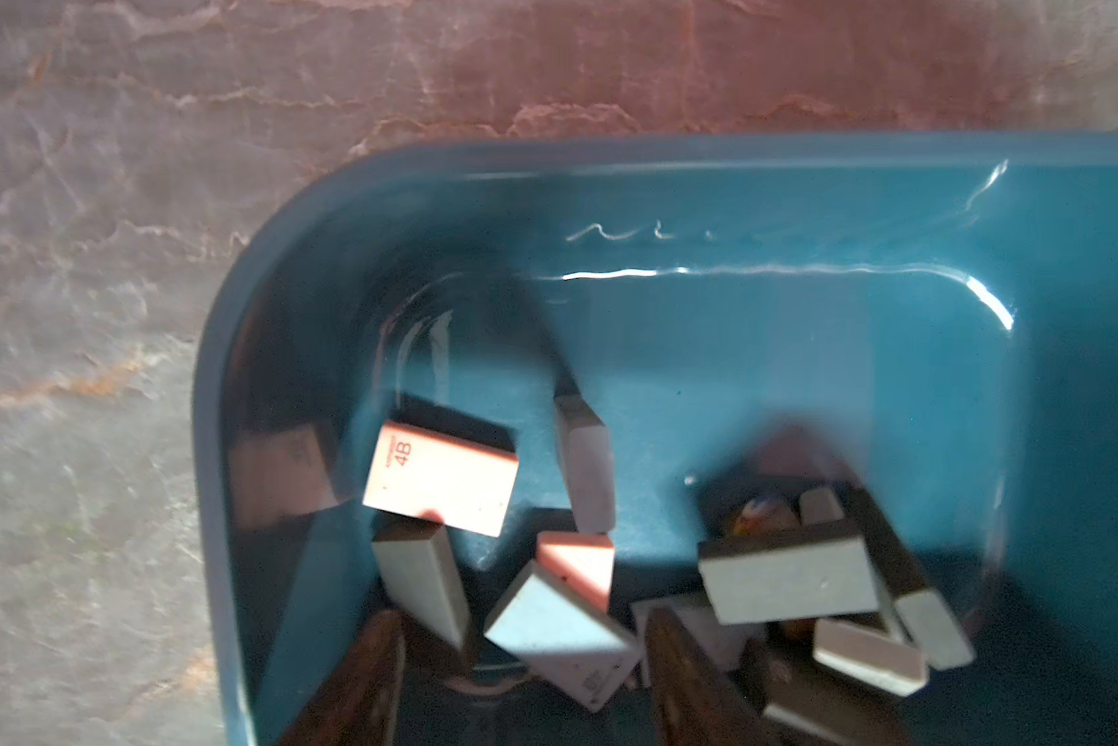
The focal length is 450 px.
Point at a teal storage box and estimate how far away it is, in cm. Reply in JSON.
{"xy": [905, 297], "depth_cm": 14.7}
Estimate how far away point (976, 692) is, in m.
0.148
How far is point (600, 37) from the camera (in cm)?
13.8
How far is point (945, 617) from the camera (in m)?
0.117
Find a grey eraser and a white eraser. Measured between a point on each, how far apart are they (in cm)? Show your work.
Grey eraser: pixel (799, 573), depth ≈ 12.9 cm
White eraser: pixel (569, 642), depth ≈ 14.0 cm
Gap in the image plane ≈ 7.0 cm
Depth gap = 14.0 − 12.9 = 1.1 cm
Straight-line distance = √(gap in the image plane² + depth gap²) = √(7.0² + 1.1²) = 7.1 cm
